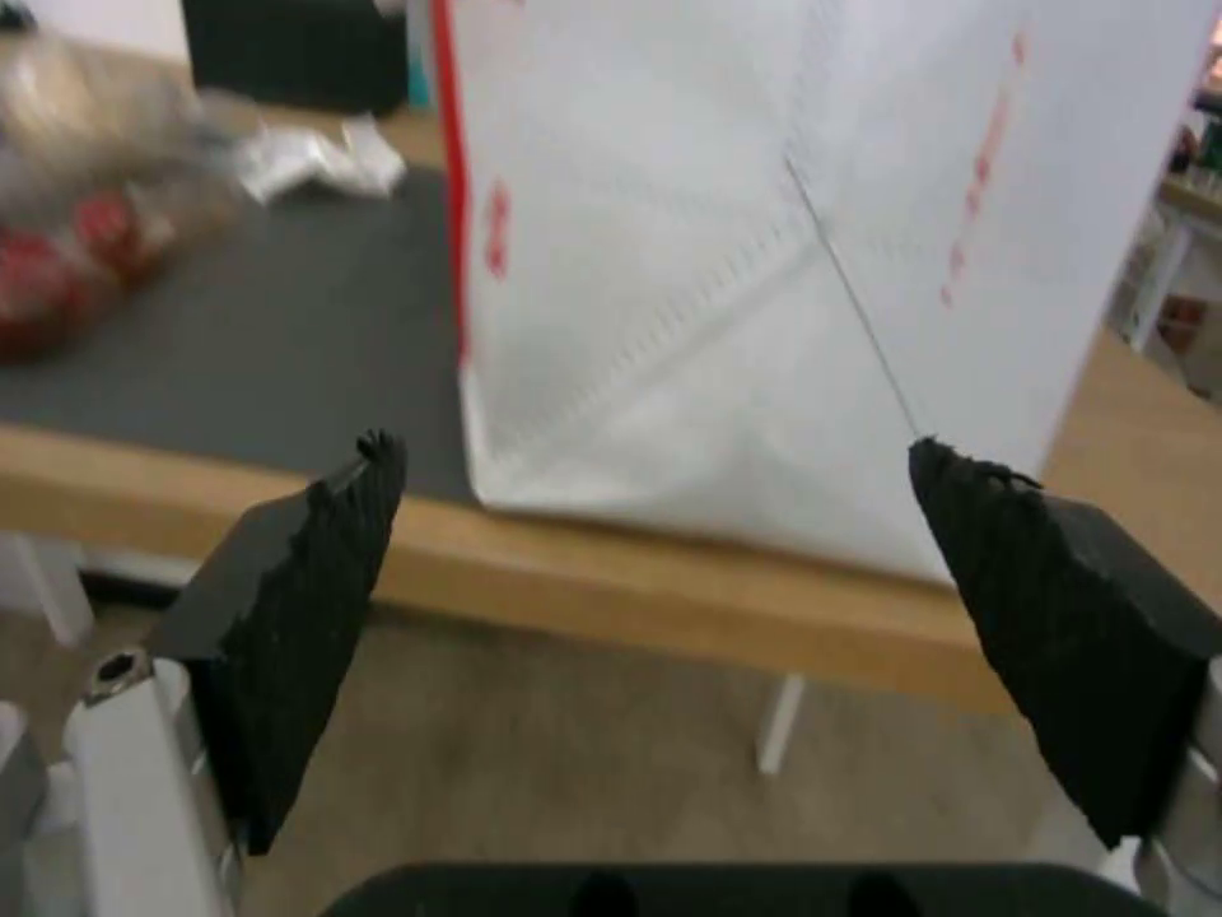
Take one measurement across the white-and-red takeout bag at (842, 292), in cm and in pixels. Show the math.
Real span ≈ 21.4 cm
Edge pixels: (466, 292), (1109, 292)
Span in the image = 1109 - 466 = 643 px
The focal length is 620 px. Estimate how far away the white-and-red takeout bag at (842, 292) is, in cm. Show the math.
Distance from the camera = focal length * real span / span in the image = 620 * 21.4 / 643 = 20.6 cm
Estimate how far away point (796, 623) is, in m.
0.241
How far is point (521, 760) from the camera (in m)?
1.052
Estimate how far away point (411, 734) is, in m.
1.054
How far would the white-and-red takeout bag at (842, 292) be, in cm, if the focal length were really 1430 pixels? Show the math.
Distance from the camera = focal length * real span / span in the image = 1430 * 21.4 / 643 = 47.6 cm
